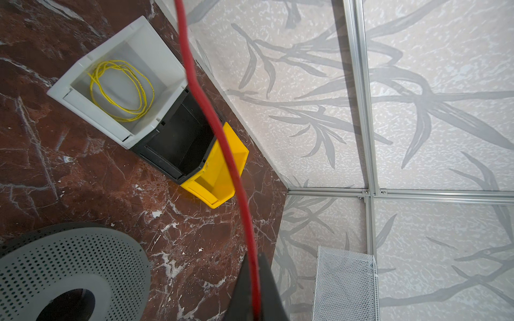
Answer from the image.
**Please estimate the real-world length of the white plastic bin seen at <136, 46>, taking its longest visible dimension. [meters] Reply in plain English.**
At full length, the white plastic bin seen at <136, 46> measures close to 0.185 m.

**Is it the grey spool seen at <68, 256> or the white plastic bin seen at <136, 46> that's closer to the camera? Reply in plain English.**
From the camera's viewpoint, the closer of the grey spool seen at <68, 256> and the white plastic bin seen at <136, 46> is the grey spool.

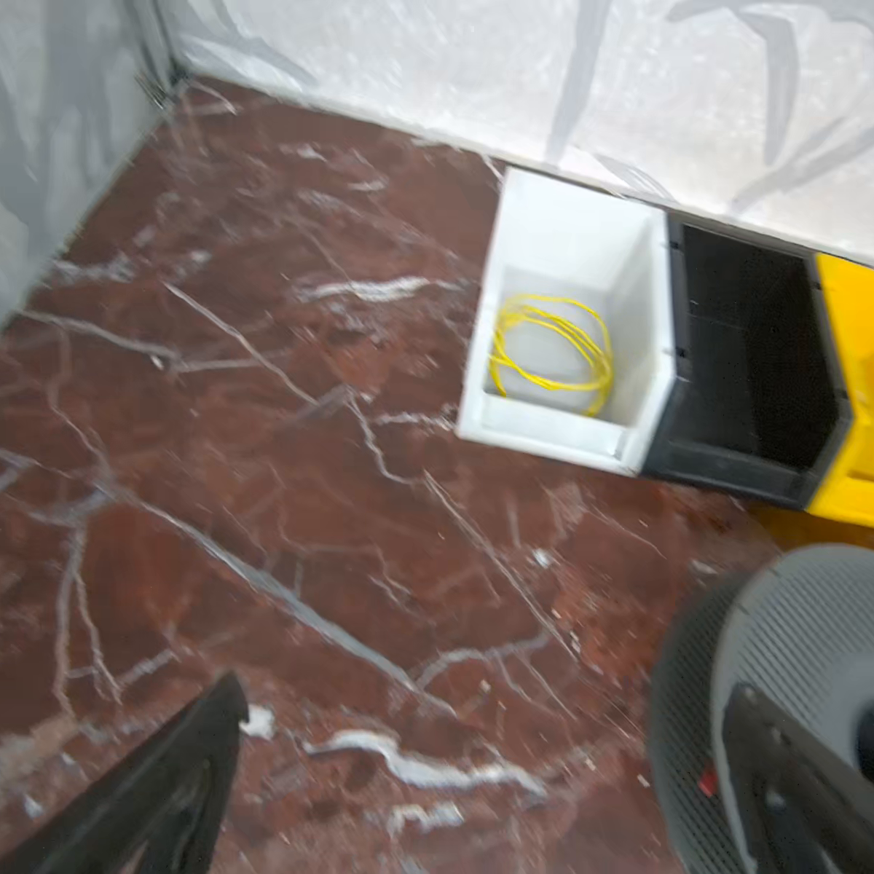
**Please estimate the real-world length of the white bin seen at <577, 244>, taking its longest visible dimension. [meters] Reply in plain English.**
At full length, the white bin seen at <577, 244> measures close to 0.188 m.

